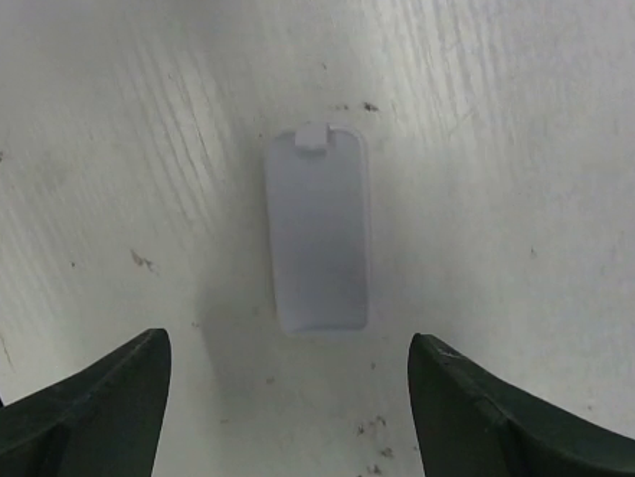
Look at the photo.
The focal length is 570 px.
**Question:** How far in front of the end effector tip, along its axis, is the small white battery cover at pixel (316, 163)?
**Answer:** To be level with the small white battery cover at pixel (316, 163), the gripper must still advance 4.2 centimetres.

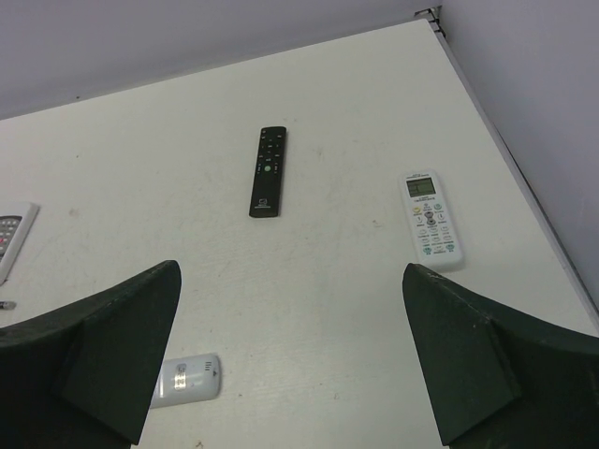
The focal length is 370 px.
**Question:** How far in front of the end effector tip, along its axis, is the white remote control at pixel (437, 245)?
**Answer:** To be level with the white remote control at pixel (437, 245), the gripper must still advance 16.5 centimetres.

